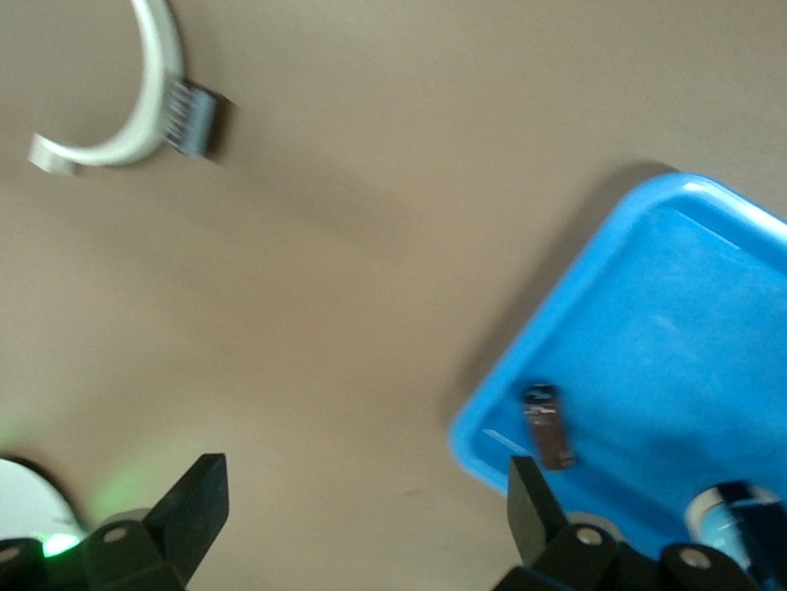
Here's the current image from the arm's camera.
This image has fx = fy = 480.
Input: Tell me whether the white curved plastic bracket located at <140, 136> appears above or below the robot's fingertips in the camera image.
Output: above
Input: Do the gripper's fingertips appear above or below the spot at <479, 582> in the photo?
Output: above
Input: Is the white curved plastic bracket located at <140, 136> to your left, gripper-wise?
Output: yes
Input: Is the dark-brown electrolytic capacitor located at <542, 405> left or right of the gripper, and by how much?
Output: 11.5 cm to the right
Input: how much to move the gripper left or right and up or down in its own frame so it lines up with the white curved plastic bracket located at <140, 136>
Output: 18.3 cm to the left / 16.8 cm up
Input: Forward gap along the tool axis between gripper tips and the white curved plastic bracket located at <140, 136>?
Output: about 20.6 cm
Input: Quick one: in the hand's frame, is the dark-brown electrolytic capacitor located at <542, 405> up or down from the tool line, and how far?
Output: 2.9 cm down
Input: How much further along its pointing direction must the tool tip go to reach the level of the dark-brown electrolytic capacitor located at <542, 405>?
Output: about 17.9 cm
